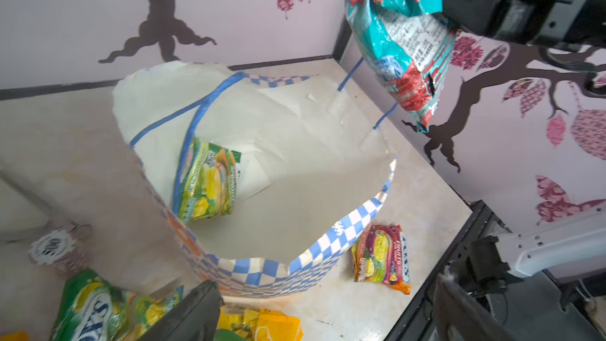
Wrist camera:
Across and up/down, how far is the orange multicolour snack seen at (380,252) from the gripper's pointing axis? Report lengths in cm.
11.5 centimeters right; 27.9 centimeters down
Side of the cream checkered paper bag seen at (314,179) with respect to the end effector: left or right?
Left
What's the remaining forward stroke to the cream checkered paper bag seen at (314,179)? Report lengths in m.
0.323 meters
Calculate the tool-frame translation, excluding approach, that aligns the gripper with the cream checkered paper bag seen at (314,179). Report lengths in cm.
1.6 centimeters left; 14.4 centimeters down
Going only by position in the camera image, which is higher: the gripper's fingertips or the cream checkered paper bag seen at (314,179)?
The cream checkered paper bag seen at (314,179)
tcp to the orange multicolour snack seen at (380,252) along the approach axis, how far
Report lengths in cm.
28.2 centimeters
